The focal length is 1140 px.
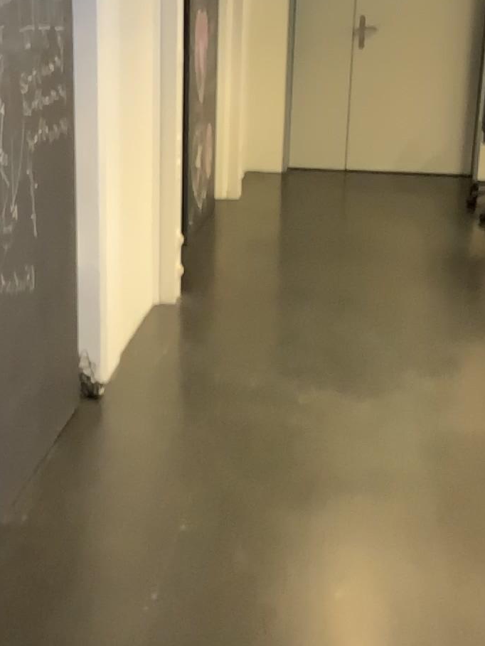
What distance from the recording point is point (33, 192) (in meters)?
3.29

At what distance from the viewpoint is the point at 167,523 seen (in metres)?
3.18

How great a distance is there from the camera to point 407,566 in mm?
3002

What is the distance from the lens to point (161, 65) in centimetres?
491

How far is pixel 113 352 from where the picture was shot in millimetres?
4304

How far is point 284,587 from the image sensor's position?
289 cm

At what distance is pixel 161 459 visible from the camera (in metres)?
3.56

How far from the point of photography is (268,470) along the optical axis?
3.52 m

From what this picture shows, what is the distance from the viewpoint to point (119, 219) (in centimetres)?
430
